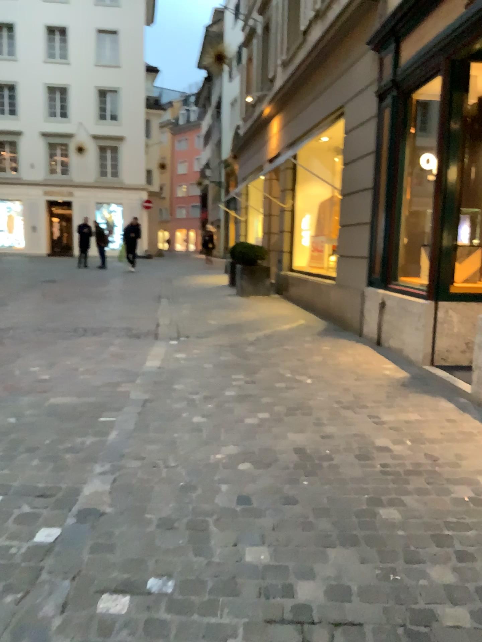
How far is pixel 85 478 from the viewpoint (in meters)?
2.61

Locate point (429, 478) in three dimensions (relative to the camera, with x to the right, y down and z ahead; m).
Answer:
(0.95, 0.83, 2.70)

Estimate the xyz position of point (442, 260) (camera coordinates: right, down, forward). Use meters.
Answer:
(1.79, -0.47, 4.77)

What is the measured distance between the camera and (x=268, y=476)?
107 inches

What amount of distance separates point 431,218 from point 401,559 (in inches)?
137

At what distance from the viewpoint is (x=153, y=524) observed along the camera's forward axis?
2238 millimetres

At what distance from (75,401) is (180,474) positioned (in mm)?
1368

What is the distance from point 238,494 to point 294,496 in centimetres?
26

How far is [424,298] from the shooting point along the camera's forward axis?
16.4 feet

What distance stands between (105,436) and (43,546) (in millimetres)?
1134

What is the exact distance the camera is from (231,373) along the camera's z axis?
4648mm

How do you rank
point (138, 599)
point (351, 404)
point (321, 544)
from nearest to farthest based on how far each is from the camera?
point (138, 599) < point (321, 544) < point (351, 404)

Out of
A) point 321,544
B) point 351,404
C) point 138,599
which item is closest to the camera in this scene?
point 138,599

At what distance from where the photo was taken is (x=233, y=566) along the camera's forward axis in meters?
1.98

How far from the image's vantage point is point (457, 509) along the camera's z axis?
2410 millimetres

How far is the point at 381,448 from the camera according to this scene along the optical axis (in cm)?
308

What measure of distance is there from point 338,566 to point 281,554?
8.7 inches

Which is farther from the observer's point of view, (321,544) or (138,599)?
(321,544)

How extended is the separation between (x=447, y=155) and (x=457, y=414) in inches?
90.6

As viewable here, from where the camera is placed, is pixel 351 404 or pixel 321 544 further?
pixel 351 404

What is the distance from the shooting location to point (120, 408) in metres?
3.66

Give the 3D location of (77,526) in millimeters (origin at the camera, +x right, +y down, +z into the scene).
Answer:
(-657, 863, 2186)
